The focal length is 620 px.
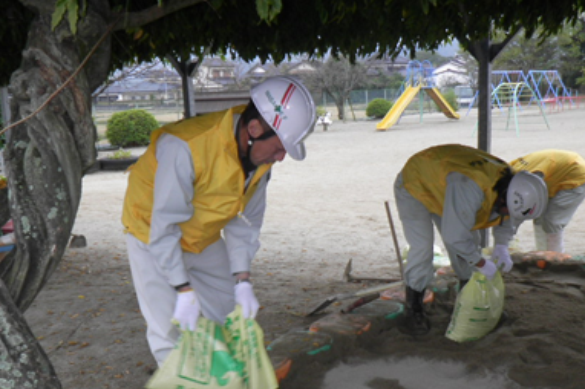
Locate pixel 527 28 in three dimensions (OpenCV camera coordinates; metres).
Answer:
(1.67, -1.18, 4.37)

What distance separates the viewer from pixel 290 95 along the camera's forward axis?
2509 millimetres

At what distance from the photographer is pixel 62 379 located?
152 inches

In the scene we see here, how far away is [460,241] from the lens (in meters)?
3.59

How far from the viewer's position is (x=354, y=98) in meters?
39.0

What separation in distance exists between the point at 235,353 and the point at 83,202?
8.88m

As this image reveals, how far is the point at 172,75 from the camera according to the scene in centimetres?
4842

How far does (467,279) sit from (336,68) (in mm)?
27303

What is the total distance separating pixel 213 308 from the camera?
295 cm

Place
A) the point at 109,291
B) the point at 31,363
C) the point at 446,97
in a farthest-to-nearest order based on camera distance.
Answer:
the point at 446,97, the point at 109,291, the point at 31,363

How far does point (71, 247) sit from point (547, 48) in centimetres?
3398

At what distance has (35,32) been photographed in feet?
8.20

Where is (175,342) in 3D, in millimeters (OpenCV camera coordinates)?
(-497, 631, 2662)

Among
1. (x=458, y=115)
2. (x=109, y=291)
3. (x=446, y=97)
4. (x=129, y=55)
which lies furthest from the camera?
(x=446, y=97)

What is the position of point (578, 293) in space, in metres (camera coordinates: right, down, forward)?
(2.19, 0.76, 4.58)

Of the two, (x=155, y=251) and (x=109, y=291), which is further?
(x=109, y=291)

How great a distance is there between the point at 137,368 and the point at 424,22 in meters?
3.01

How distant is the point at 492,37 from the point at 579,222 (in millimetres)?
3222

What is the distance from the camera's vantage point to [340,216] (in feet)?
29.2

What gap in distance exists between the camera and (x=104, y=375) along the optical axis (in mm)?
3896

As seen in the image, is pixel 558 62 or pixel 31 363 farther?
pixel 558 62

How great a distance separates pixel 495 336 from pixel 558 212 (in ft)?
7.26
